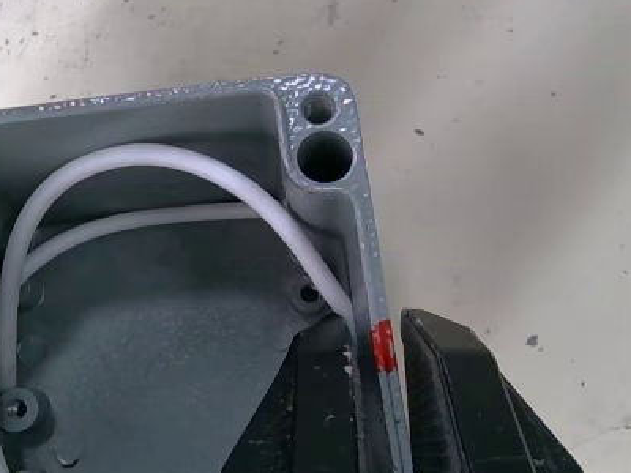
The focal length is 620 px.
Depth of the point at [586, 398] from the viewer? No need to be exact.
About 11 centimetres
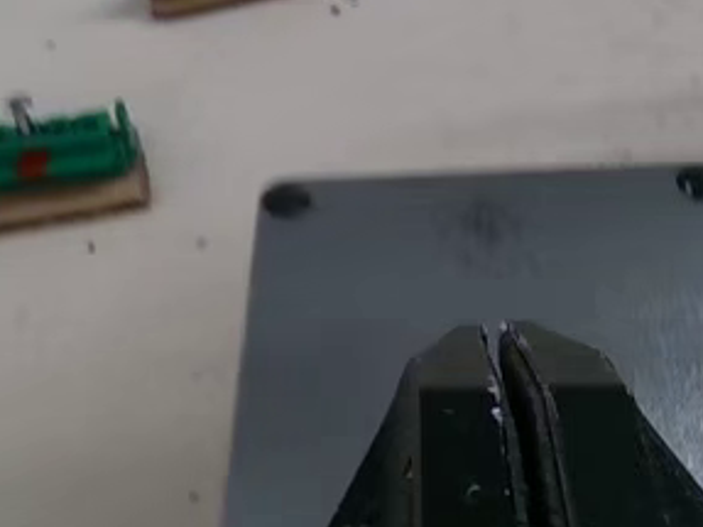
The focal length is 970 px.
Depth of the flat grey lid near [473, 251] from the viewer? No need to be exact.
About 14 centimetres
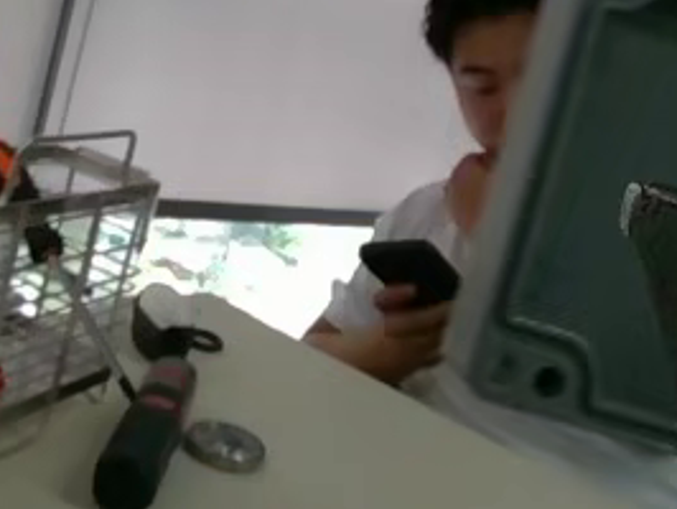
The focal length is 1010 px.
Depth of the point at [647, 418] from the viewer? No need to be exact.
About 13 centimetres
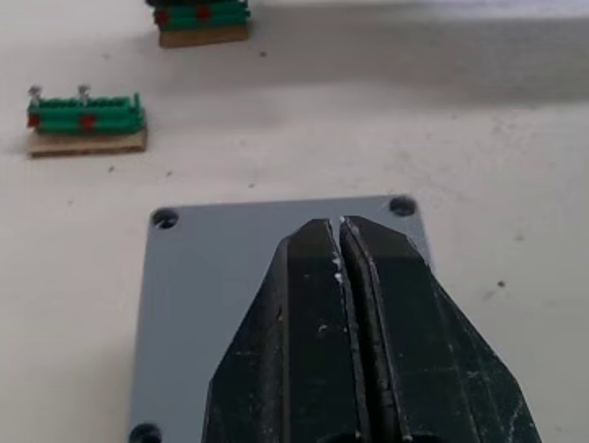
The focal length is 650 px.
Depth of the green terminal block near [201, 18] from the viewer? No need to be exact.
About 31 centimetres
